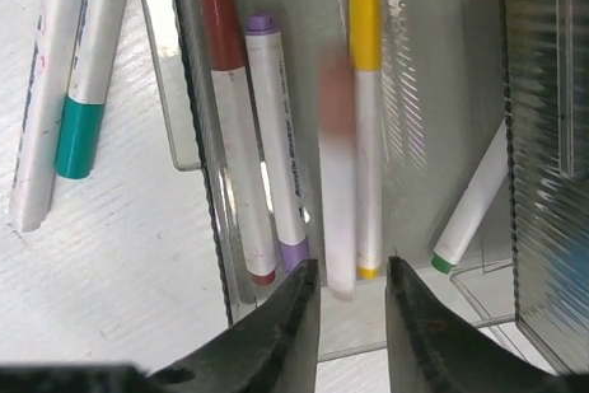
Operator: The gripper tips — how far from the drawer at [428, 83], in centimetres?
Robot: 11.5
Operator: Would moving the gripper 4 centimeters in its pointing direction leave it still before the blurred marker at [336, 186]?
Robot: Yep.
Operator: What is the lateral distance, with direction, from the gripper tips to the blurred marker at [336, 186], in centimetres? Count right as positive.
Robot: -0.8
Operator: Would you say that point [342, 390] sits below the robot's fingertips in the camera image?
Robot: Yep.
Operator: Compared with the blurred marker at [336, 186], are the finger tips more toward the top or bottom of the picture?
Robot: Bottom.
